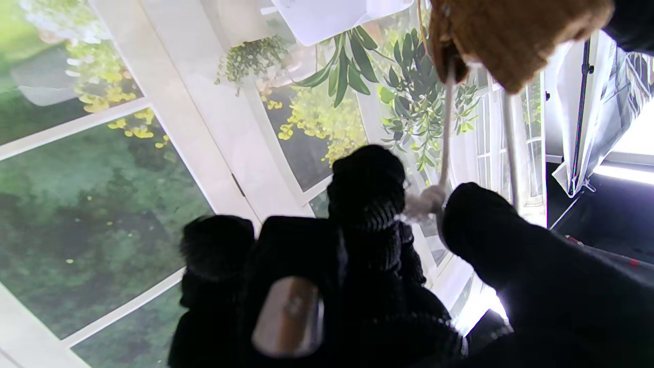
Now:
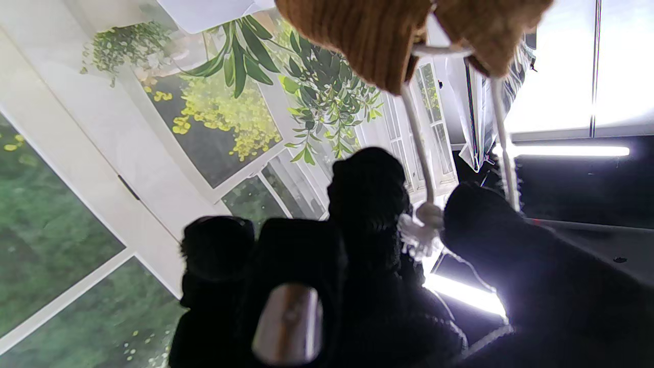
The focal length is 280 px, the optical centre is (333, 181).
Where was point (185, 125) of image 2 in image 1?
[288, 132]
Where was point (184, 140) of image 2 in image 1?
[285, 146]
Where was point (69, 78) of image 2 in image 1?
[206, 88]
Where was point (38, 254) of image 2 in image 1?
[168, 234]
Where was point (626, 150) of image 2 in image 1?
out of view
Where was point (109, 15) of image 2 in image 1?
[242, 31]
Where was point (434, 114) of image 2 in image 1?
[533, 130]
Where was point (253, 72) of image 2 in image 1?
[354, 82]
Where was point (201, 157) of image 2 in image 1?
[297, 162]
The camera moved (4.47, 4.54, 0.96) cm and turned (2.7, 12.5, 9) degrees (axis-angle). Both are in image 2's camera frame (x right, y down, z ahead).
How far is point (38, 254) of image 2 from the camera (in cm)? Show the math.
In image 1: (168, 234)
Lens distortion: too large to triangulate
Depth ≈ 29.7 cm
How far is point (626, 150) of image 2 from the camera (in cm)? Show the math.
In image 1: out of view, so can't triangulate
Depth ≈ 279.0 cm
